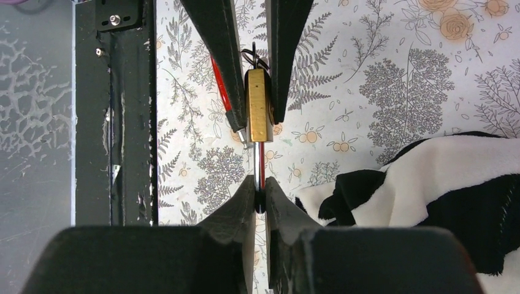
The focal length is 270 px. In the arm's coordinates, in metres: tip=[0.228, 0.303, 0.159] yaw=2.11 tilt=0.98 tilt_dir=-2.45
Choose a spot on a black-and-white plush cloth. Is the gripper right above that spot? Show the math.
Black-and-white plush cloth: at (446, 186)
Spot straight below the gripper: (294, 177)
Error right in the image: about 0.124 m
Error up in the image: about -0.007 m
Image right, in the arm's axes = (cos(yaw), sin(yaw)) = (cos(2.11), sin(2.11)) = (-0.513, 0.858)
Image up, in the arm's axes = (-sin(yaw), cos(yaw)) = (-0.858, -0.513)
Move = error right * image right + error up * image up = 0.124 * (-0.513, 0.858) + (-0.007) * (-0.858, -0.513) = (-0.058, 0.110) m
Target = tip + move = (0.228, 0.303) + (-0.058, 0.110) = (0.170, 0.413) m
Length of the move = sqrt((-0.058)^2 + 0.110^2) = 0.124 m
Lined up (within 0.02 m)? 0.124 >= 0.02, so no
